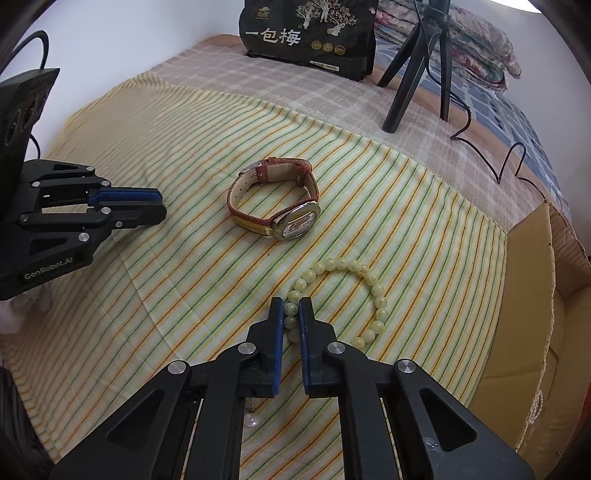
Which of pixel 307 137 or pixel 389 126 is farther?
pixel 389 126

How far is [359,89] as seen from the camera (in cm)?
24.8

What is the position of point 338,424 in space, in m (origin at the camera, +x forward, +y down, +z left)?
(0.094, 0.098, -0.026)

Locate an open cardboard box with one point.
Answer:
(532, 295)

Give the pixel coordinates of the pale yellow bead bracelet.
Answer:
(371, 281)

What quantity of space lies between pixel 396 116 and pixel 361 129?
5.3 cm

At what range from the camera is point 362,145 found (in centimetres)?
18.2

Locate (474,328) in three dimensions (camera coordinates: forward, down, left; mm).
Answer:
(114, 59, -131)

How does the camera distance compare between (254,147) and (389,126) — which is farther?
(389,126)

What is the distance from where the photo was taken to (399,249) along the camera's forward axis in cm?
14.1

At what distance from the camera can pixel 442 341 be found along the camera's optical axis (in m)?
0.113

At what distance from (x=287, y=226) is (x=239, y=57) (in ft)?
1.247

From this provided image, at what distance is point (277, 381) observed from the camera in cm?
6.8

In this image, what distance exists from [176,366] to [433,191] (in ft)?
0.685

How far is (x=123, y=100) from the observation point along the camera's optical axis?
0.778 feet

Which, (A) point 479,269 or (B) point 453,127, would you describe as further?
(B) point 453,127

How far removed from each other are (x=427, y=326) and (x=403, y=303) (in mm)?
23

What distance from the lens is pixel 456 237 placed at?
5.75 inches

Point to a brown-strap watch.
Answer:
(277, 206)

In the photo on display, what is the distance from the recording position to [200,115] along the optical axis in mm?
203
